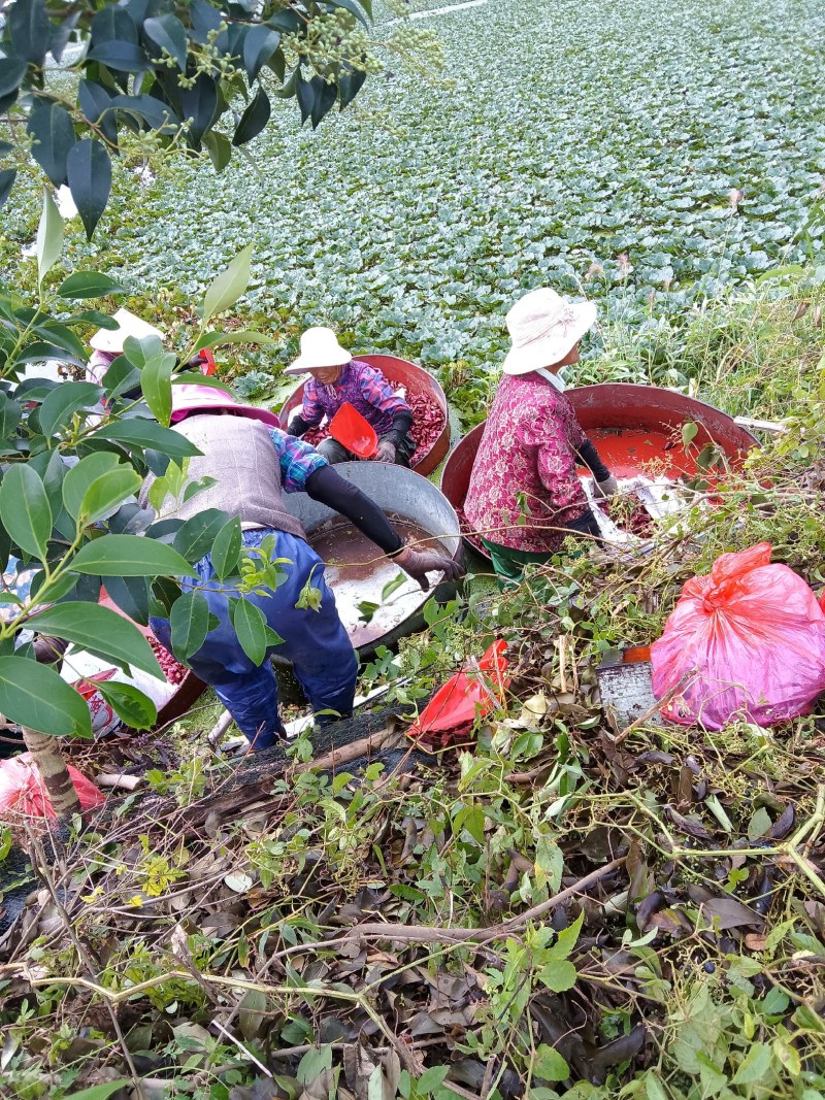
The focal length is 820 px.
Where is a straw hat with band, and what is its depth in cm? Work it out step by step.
Pixel: (213, 404)
Edges: (171, 396), (277, 417)
Size in pixels = sqrt((277 - 171)^2 + (417 - 396)^2) = 108 px
Physical size ≈ 33.4 cm
Distance = focal length * physical size / size in pixels = 820 * 33.4 / 108 = 253.6 cm
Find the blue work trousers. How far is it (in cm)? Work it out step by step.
Pixel: (297, 646)
Edges: (249, 532), (282, 735)
Size in pixels = sqrt((282 - 249)^2 + (735 - 532)^2) = 206 px
Physical size ≈ 64.1 cm
Distance = focal length * physical size / size in pixels = 820 * 64.1 / 206 = 255.2 cm
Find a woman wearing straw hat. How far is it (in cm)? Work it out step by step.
Pixel: (282, 537)
Edges: (229, 395), (322, 722)
Size in pixels = sqrt((322 - 229)^2 + (722 - 395)^2) = 340 px
Physical size ≈ 104.0 cm
Distance = focal length * physical size / size in pixels = 820 * 104.0 / 340 = 250.8 cm
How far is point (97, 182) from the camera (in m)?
1.249
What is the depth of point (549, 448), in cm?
275.8
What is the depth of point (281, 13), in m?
1.321
